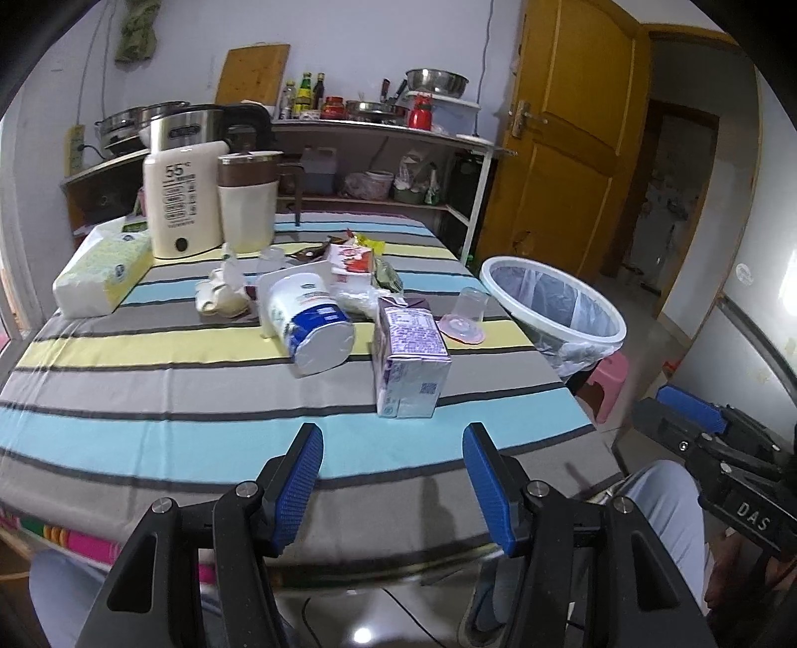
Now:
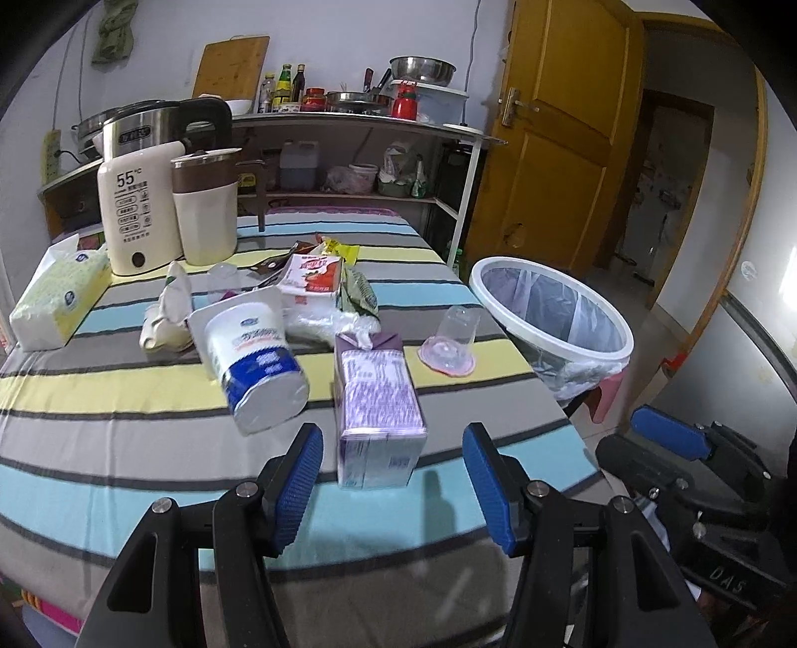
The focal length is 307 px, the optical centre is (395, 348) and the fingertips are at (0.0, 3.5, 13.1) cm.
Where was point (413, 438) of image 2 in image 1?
[441, 363]
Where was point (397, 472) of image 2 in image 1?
[426, 399]
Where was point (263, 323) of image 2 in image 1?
[320, 288]
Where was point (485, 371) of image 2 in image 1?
[493, 342]
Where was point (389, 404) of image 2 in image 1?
[422, 340]
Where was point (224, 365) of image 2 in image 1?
[288, 316]
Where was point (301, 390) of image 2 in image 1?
[349, 340]
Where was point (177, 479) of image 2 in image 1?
[235, 411]
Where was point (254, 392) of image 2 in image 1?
[315, 334]
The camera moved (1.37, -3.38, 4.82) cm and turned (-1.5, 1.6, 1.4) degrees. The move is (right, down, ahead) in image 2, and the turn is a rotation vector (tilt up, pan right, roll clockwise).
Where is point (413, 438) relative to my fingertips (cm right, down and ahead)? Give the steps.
Match in image 1: (441, 363)
Lens distortion: small
Corrected for the turn = (441, 363) rotated by (1.5, -1.6, -1.4) degrees = (432, 354)
Parallax in y = 354 - 438 = -84 px
Pixels from centre = 354 - 348 = 6 px
Depth = (focal length * move down - pixels from centre * move ahead) / parallax = (307 * (-3.38) - 6 * 4.82) / (-84) = (-1037.66 - 28.92) / (-84) = -1066.58 / (-84) = 12.7 cm
Right of the camera ≈ 0.8 cm
Down from the camera ≈ 3.9 cm
From the fingertips = (right, down, depth) - fingertips = (0.8, 3.9, 12.7) - (0.0, 3.5, 13.1) = (0.8, 0.4, -0.4) cm
Between the fingers? yes
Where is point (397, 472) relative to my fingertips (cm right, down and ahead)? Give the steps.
Match in image 1: (426, 399)
Lens distortion: too large to triangulate
Depth ≈ 14.1 cm
Right of the camera ≈ 0.1 cm
Down from the camera ≈ 6.1 cm
From the fingertips = (right, down, depth) - fingertips = (0.1, 6.1, 14.1) - (0.0, 3.5, 13.1) = (0.1, 2.6, 1.0) cm
Between the fingers? no
